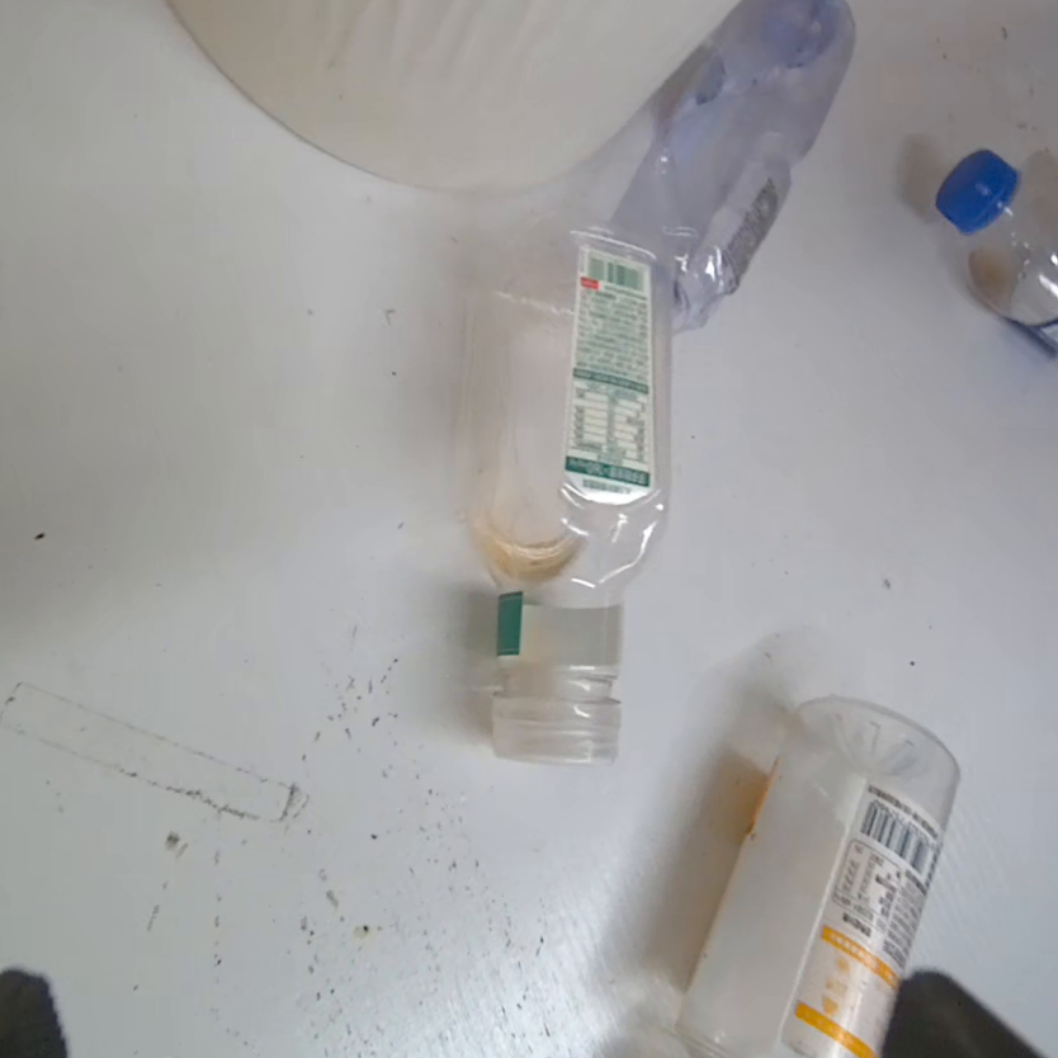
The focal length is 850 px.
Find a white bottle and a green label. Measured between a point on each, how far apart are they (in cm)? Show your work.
White bottle: at (803, 959), depth ~ 25.5 cm
Green label: at (609, 435), depth ~ 25.5 cm
Difference in the image plane ~ 15.8 cm
Depth difference = 25.5 - 25.5 = 0.0 cm
Total distance = sqrt(difference in the image plane**2 + depth difference**2) = sqrt(15.8**2 + 0.0**2) = 15.8 cm
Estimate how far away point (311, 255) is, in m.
0.294
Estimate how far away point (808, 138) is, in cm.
33.6
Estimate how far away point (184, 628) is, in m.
0.256
